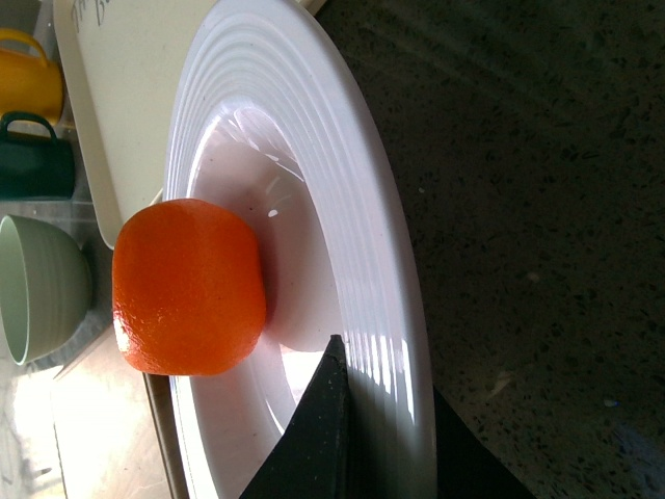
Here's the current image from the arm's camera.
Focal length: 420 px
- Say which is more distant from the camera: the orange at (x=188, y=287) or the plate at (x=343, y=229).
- The orange is the farther one.
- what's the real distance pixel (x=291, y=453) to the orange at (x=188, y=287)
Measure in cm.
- Around 9.1 cm.
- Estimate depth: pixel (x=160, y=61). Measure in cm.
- Close to 26.5 cm.
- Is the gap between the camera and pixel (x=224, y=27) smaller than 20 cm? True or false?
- True
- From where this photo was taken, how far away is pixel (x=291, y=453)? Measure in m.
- The depth is 0.064 m.
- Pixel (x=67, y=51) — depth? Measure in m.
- 0.377 m from the camera.
